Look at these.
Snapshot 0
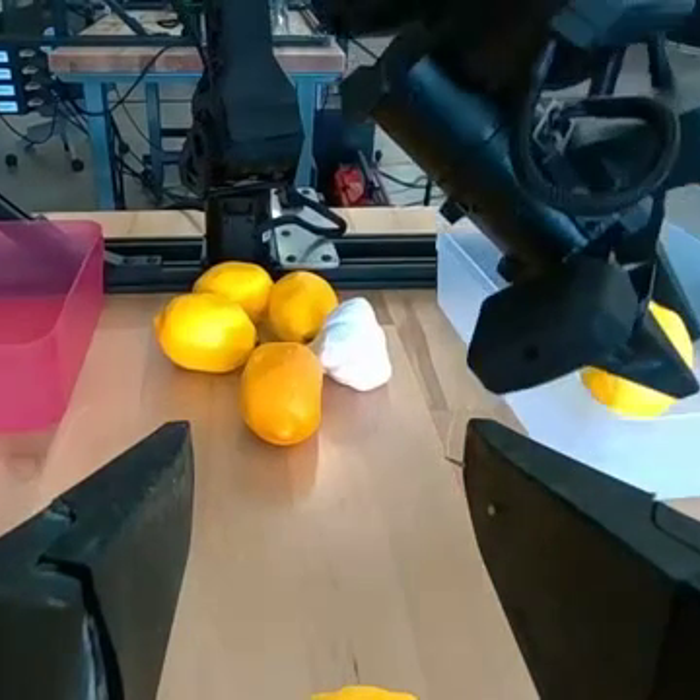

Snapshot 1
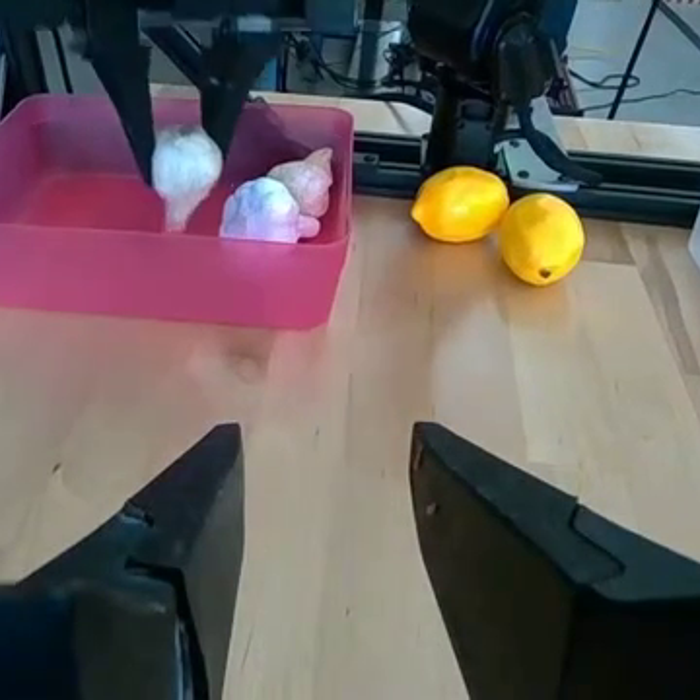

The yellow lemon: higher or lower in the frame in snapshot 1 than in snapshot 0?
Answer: Higher.
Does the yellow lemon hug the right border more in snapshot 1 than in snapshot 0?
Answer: Yes.
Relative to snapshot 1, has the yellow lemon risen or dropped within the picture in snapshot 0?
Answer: Dropped.
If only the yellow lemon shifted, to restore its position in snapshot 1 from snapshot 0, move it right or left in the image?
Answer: Right.
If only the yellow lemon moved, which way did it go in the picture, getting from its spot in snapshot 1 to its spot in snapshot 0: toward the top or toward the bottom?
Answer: Toward the bottom.
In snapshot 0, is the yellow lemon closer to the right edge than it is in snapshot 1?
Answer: No.
